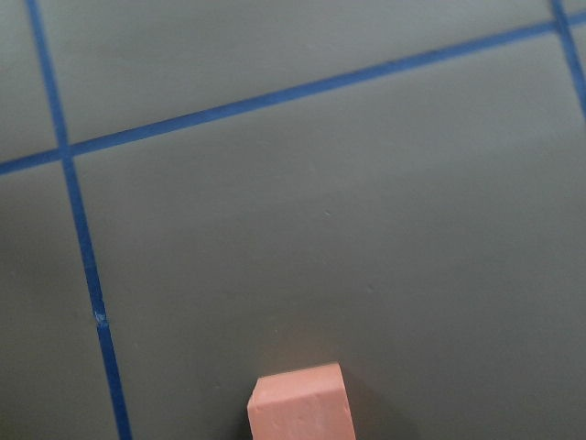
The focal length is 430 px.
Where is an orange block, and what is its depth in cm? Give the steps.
Pixel: (296, 405)
Edges: (249, 419), (347, 400)
Span in the image = sqrt((347 - 249)**2 + (419 - 400)**2) = 100 px
True span ~ 6.1 cm
Depth = focal length * true span / span in the image = 430 * 6.1 / 100 = 26.2 cm
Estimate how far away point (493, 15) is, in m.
0.327
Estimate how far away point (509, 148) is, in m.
0.321
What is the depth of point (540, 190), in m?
0.318
